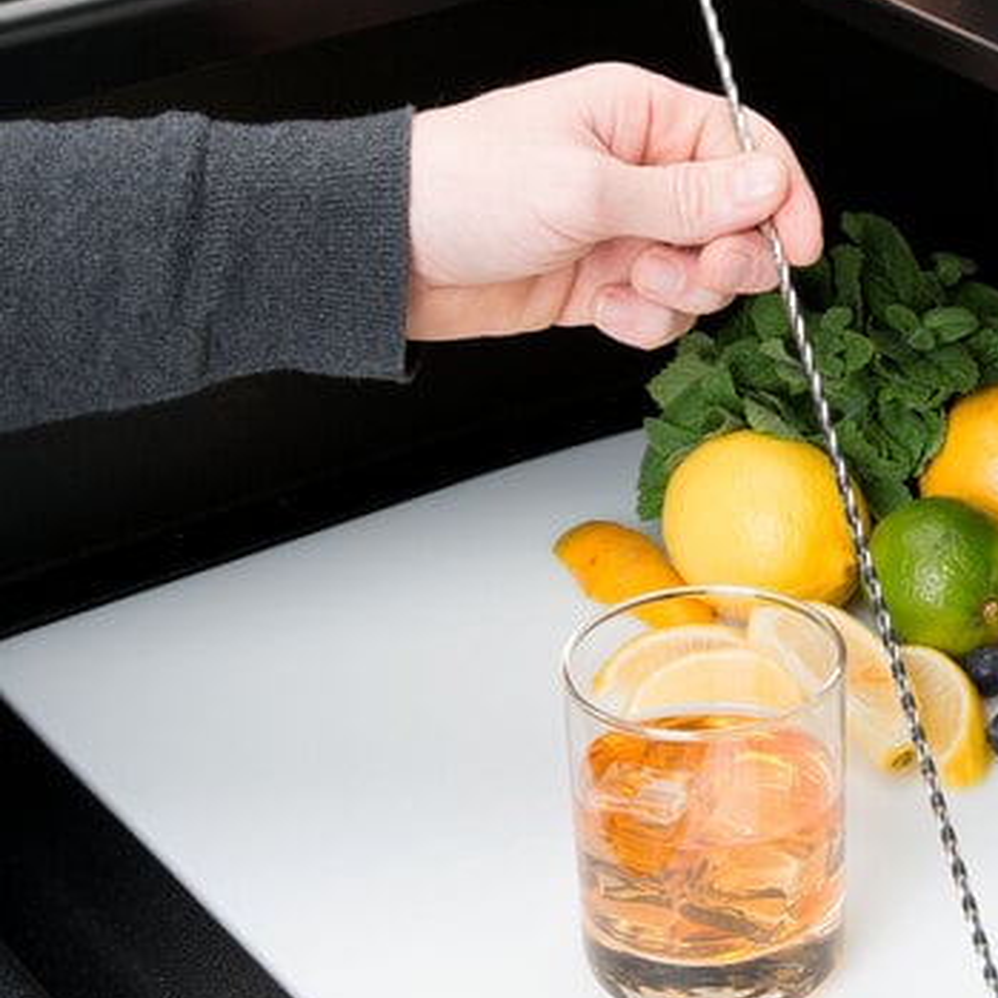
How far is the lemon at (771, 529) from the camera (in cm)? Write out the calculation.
Edges: (660, 528), (849, 529)
Actual span: about 6.3 cm
Apparent span = sqrt((849 - 660)^2 + (529 - 528)^2) = 189 px
Focal length: about 3840 px
Distance from the camera = focal length * actual span / apparent span = 3840 * 6.3 / 189 = 128.0 cm
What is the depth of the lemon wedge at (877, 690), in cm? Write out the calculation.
Edges: (822, 608), (981, 780)
Actual span: about 7.5 cm
Apparent span = sqrt((981 - 822)^2 + (780 - 608)^2) = 234 px
Distance from the camera = focal length * actual span / apparent span = 3840 * 7.5 / 234 = 123.1 cm
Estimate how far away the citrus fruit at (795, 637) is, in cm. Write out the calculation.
Edges: (753, 600), (846, 675)
Actual span: about 3.6 cm
Apparent span = sqrt((846 - 753)^2 + (675 - 600)^2) = 119 px
Distance from the camera = focal length * actual span / apparent span = 3840 * 3.6 / 119 = 116.2 cm
